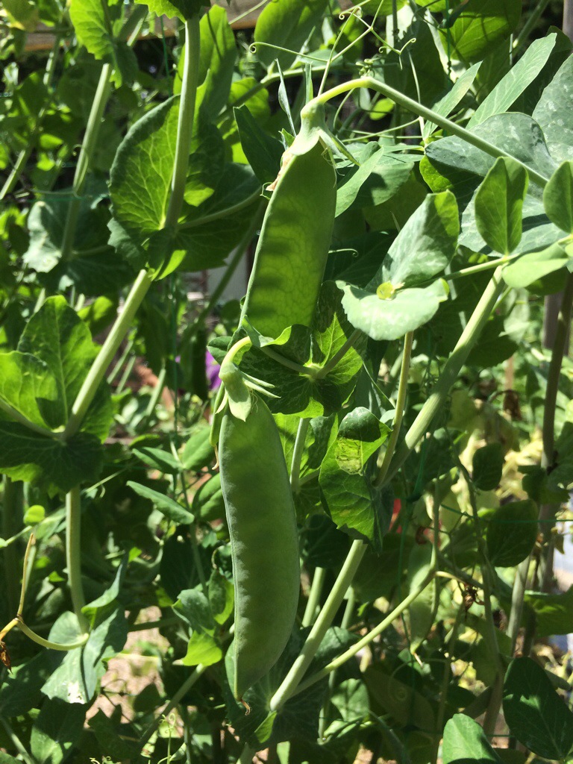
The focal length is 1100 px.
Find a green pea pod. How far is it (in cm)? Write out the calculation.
Position in the image: (258, 540)
Edge pixels: (254, 395), (262, 675)
Size in the image = √((262 - 254)² + (675 - 395)²) = 280 px
Actual size ≈ 7.3 cm
Depth = focal length · actual size / size in the image = 1100 · 7.3 / 280 = 28.7 cm
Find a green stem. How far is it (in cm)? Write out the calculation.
Position in the image: (424, 114)
Edge pixels: (330, 89), (546, 178)
Size in the image = √((546 - 330)² + (178 - 89)²) = 234 px
Actual size ≈ 5.7 cm
Depth = focal length · actual size / size in the image = 1100 · 5.7 / 234 = 26.8 cm
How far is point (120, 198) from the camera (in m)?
0.390
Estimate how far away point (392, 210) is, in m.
0.369
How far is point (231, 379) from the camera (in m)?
0.271
